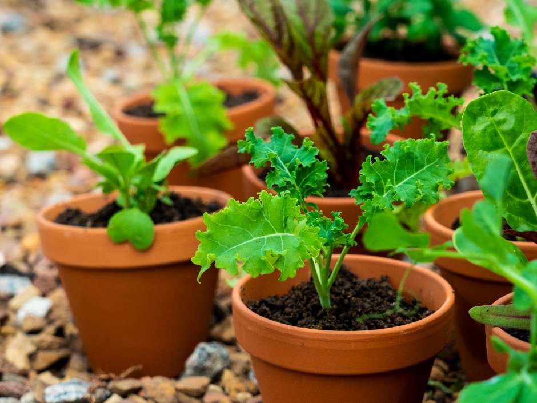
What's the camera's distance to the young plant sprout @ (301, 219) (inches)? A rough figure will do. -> Somewhere near 20 inches.
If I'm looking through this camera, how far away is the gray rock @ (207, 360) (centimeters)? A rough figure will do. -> The camera is 67 centimeters from the gray rock @ (207, 360).
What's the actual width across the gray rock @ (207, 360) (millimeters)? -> The gray rock @ (207, 360): about 23 millimeters.
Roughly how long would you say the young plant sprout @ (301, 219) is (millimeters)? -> Around 130 millimeters, longest side.
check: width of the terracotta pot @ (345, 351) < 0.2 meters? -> Yes.
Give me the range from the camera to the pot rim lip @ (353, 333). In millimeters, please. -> 513 millimeters, roughly.
